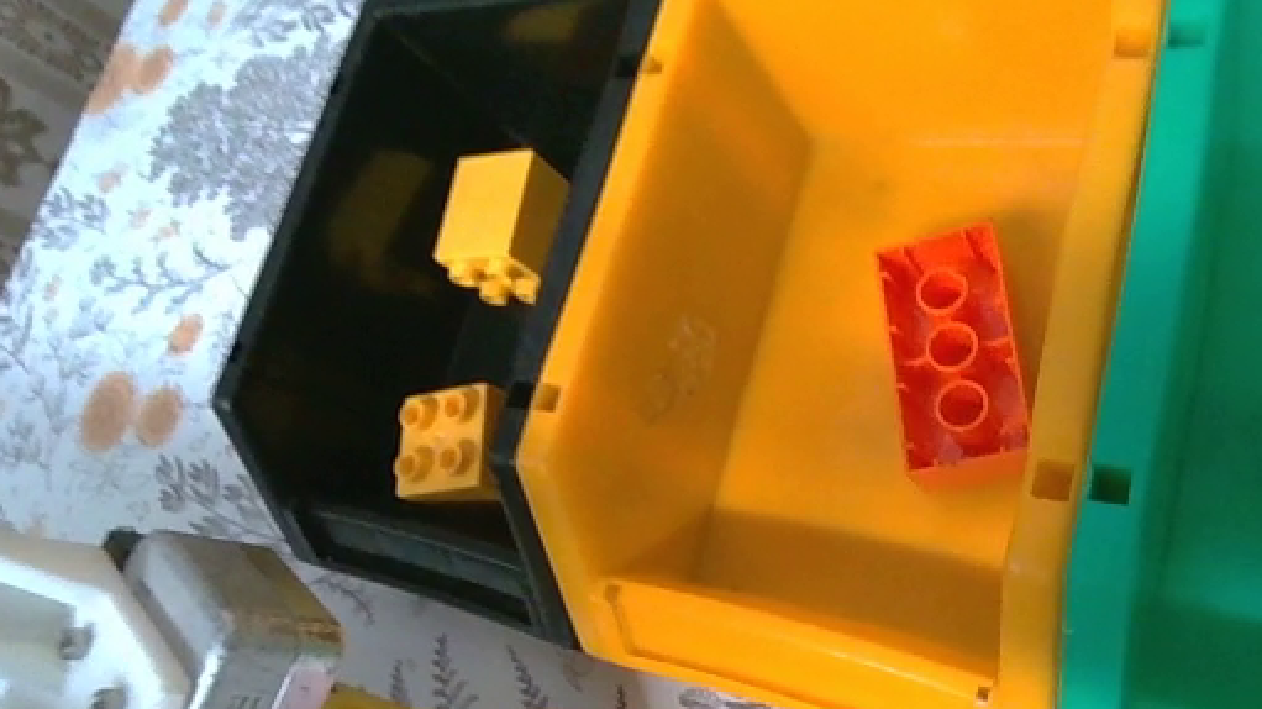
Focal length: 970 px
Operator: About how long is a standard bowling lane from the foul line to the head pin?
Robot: It is about 18 metres (60 feet) long.
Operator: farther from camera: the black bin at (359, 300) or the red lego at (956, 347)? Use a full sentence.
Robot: Of the black bin at (359, 300) and the red lego at (956, 347), the more remote from the camera is the black bin.
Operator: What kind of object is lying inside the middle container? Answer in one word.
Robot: Brick
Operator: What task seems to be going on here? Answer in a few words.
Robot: Sorting toy bricks into bins.
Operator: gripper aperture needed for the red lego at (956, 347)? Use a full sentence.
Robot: The true width of the red lego at (956, 347) is 0.030 m.
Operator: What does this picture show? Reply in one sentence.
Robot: Black, yellow-orange and green plastic bins stand side by side on a patterned surface, with two yellow toy bricks in the black bin and an upturned red one in the yellow-orange bin.
